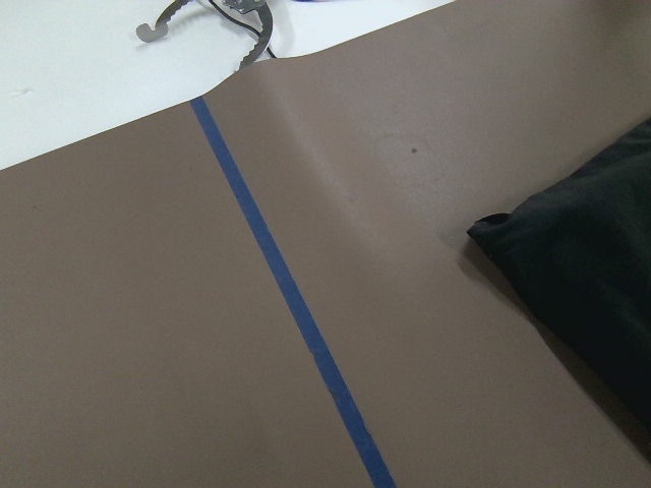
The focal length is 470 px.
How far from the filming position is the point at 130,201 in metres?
0.318

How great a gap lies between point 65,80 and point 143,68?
0.083m

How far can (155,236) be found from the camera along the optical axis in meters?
0.306

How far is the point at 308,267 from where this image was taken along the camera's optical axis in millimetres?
294

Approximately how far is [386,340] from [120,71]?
1.390 feet

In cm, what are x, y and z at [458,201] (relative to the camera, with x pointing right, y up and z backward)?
(8.8, 3.0, -31.3)

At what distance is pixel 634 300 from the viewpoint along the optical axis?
258 millimetres

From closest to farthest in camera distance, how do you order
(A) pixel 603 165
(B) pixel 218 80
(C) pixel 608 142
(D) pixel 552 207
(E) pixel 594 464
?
1. (E) pixel 594 464
2. (D) pixel 552 207
3. (A) pixel 603 165
4. (C) pixel 608 142
5. (B) pixel 218 80

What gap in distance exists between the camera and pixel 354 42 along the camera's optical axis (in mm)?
377

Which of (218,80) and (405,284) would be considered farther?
(218,80)

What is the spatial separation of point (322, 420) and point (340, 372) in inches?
1.07

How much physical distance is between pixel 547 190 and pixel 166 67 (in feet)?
1.336

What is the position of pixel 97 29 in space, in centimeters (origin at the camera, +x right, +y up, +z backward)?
(-26.1, 24.8, -53.8)

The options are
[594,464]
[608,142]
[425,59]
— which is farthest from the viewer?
[425,59]

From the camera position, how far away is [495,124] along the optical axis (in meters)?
0.339

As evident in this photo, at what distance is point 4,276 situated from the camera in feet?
0.971

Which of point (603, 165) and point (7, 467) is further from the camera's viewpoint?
point (603, 165)

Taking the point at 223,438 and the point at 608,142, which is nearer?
the point at 223,438

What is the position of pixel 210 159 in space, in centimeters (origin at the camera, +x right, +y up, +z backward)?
(-8.1, 6.1, -33.1)

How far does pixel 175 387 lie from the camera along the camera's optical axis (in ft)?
0.870

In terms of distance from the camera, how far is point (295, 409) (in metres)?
0.259

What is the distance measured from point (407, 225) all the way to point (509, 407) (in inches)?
4.80

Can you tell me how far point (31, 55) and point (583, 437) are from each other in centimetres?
62.2
